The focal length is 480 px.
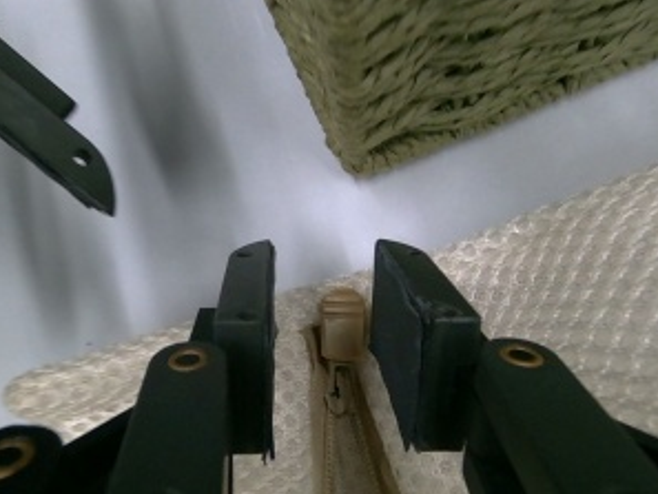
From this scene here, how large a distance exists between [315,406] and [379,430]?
0.050 ft

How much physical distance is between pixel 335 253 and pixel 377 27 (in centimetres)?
6.2

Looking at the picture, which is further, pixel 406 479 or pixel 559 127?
pixel 559 127

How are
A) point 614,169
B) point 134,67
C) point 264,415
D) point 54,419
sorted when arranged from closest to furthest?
point 264,415, point 54,419, point 614,169, point 134,67

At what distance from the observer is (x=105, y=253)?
0.132 m

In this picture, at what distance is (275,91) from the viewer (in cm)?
13.8

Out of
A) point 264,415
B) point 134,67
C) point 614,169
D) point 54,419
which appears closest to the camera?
point 264,415

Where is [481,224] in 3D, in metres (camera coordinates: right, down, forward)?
(0.038, -0.006, 0.124)

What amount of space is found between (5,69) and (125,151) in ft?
0.176

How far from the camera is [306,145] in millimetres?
134

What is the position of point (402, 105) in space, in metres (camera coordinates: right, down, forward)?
(0.015, -0.030, 0.102)

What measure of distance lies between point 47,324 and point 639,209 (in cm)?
15.3

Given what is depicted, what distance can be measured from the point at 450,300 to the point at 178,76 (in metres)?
0.113

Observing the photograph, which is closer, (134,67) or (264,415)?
(264,415)

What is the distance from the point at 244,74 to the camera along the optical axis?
0.461 feet

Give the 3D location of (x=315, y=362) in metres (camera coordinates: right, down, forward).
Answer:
(-0.003, 0.026, 0.109)

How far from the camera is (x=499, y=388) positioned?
0.194ft

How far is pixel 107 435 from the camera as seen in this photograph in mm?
60

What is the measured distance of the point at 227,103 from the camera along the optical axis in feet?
0.456

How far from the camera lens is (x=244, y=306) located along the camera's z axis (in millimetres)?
72

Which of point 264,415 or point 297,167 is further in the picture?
point 297,167

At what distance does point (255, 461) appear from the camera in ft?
0.359

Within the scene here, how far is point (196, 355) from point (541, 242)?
0.285 feet
